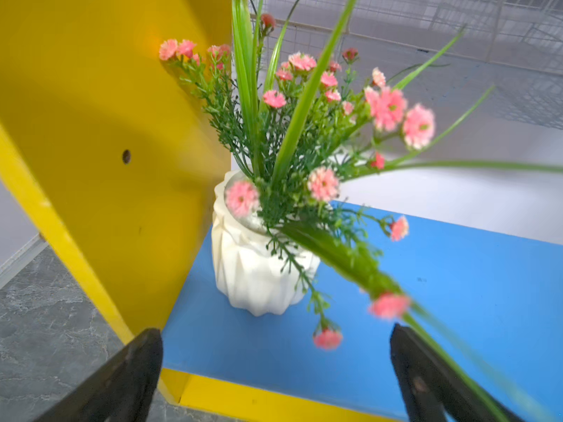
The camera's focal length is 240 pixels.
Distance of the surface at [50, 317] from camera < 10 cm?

no

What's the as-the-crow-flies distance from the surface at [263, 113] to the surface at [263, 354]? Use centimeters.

Roughly 15.3 cm in a straight line.

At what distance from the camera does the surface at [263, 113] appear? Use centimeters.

That's 12.0 cm.

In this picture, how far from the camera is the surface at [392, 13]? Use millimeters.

It's roughly 326 mm from the lens.

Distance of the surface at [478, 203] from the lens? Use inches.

18.8 in from the camera.

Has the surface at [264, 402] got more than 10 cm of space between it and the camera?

yes

